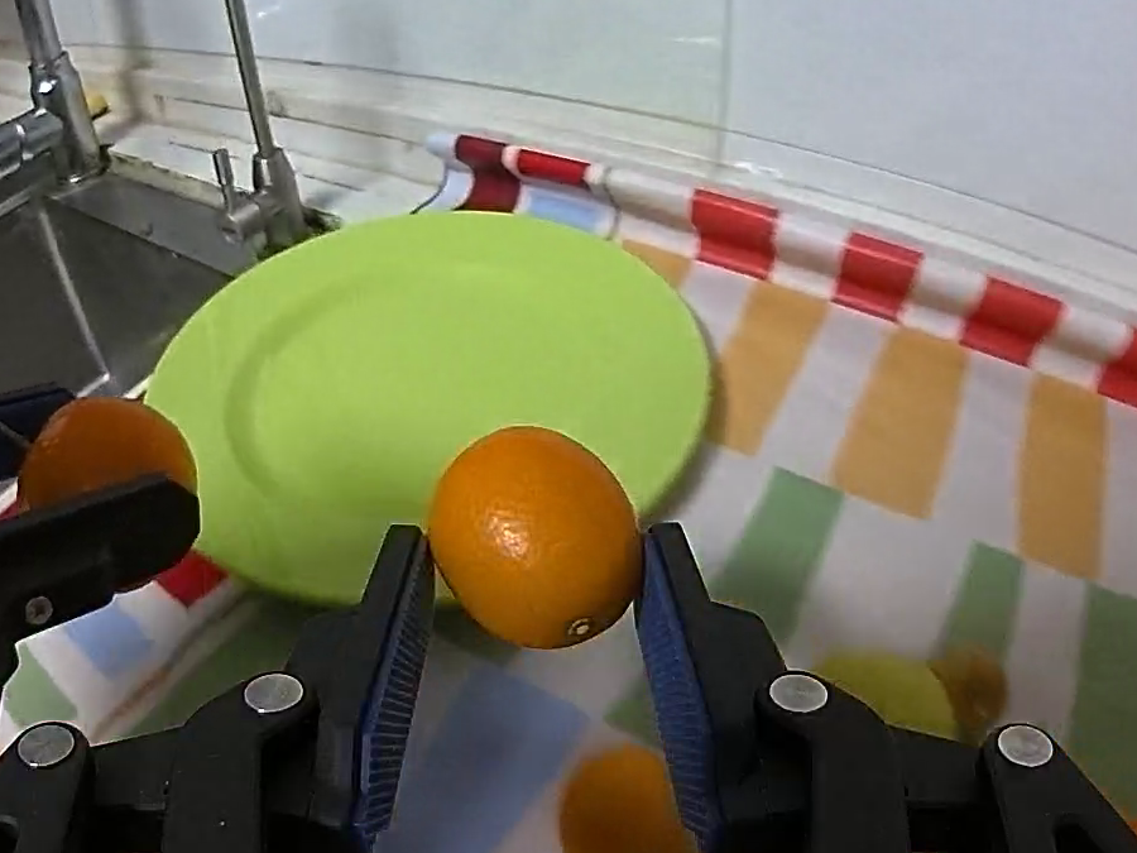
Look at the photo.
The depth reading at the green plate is 312 millimeters.
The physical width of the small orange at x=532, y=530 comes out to 30 millimeters.
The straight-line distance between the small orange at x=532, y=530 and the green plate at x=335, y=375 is 219 millimeters.
